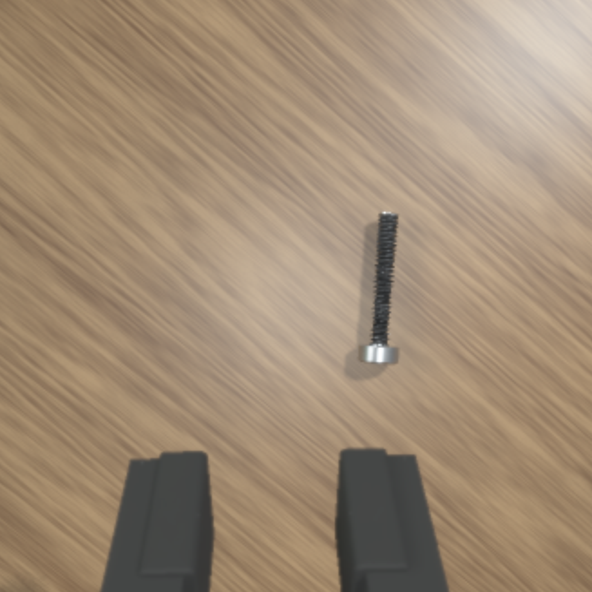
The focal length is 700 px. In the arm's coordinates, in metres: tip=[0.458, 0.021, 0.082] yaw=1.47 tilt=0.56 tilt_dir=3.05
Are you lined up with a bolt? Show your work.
Bolt: pixel (382, 296)
Spot straight below the gripper: (273, 406)
Error right in the picture ≈ 0.040 m
Error up in the picture ≈ 0.042 m
Picture right, in the arm's axes = (cos(yaw), sin(yaw)) = (cos(1.47), sin(1.47)) = (0.101, 0.995)
Picture up, in the arm's axes = (-sin(yaw), cos(yaw)) = (-0.995, 0.101)
Move = error right * picture right + error up * picture up = 0.040 * (0.101, 0.995) + 0.042 * (-0.995, 0.101) = (-0.038, 0.044) m
New position = tip + move = (0.458, 0.021) + (-0.038, 0.044) = (0.420, 0.065) m
Distance to move = sqrt((-0.038)^2 + 0.044^2) = 0.058 m
Lined up (within 0.02 m)? 0.058 >= 0.02, so no
